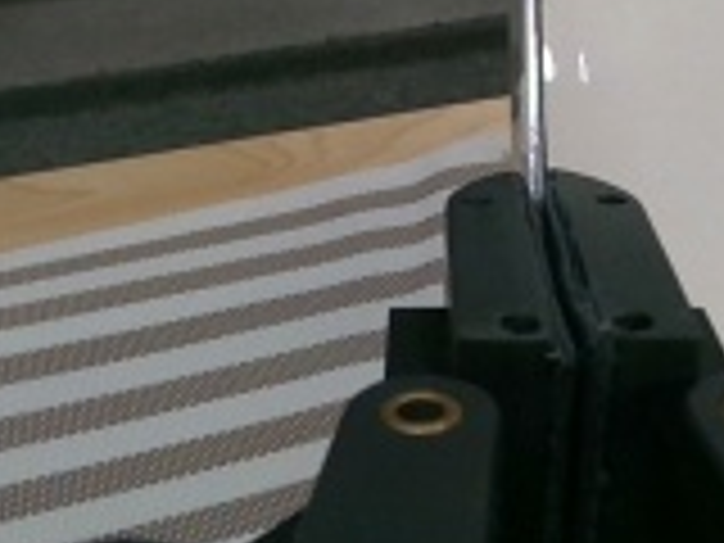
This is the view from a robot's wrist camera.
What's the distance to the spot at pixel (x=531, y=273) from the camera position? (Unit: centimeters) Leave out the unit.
8.7
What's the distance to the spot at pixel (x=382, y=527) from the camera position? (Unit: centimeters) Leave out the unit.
6.2
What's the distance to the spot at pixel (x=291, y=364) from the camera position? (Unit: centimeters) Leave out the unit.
31.5
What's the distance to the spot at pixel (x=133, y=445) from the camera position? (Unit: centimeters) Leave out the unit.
29.4
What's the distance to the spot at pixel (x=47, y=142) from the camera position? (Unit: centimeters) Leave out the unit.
125.7
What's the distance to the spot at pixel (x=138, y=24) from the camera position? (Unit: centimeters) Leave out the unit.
142.9
